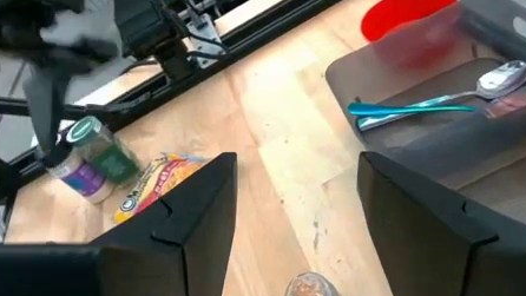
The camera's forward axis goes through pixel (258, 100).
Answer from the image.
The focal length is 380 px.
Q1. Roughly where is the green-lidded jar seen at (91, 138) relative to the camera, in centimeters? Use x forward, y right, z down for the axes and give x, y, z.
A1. (49.0, -21.8, 4.8)

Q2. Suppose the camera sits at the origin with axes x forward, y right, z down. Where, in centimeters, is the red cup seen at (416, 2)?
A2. (49.9, 20.6, -13.0)

